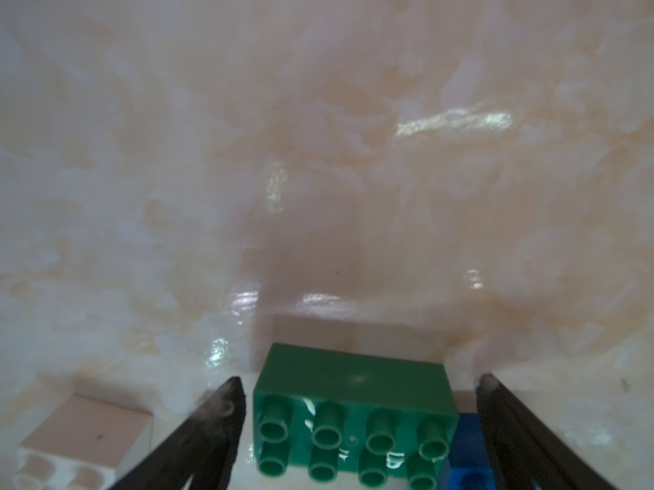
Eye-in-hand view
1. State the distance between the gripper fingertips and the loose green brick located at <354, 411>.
1.2 centimetres
